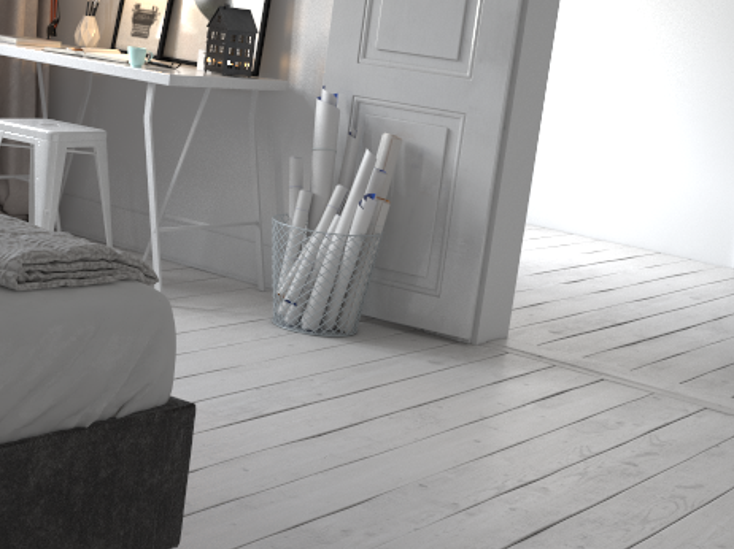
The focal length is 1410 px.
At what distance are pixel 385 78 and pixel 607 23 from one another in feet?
10.6

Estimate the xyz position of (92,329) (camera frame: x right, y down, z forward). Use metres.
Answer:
(-0.46, 0.09, 2.33)

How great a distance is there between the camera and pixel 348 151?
480 centimetres

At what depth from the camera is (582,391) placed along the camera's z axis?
4.38m

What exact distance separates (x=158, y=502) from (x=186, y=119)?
3.09 metres

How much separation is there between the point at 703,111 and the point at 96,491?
5642 millimetres

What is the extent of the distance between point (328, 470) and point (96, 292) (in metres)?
1.06

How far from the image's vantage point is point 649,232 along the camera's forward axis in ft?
25.1

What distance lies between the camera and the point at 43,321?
7.36 feet

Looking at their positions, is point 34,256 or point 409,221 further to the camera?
point 409,221

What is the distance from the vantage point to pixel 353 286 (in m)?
4.67

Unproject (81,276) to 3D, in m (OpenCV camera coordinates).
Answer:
(-0.49, 0.00, 2.41)

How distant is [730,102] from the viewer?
7352 millimetres

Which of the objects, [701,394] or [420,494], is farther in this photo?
[701,394]

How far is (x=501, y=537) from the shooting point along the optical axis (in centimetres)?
301

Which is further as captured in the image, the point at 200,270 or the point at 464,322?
the point at 200,270

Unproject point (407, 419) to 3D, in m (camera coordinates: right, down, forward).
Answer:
(0.11, 0.39, 3.80)

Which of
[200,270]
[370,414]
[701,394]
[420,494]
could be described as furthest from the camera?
[200,270]

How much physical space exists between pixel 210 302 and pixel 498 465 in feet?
5.53

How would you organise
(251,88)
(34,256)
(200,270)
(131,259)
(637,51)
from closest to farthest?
(34,256) < (131,259) < (251,88) < (200,270) < (637,51)

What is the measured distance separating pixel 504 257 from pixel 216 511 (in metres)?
2.14

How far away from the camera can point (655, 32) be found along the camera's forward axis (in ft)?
24.8

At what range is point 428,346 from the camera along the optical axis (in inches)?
184
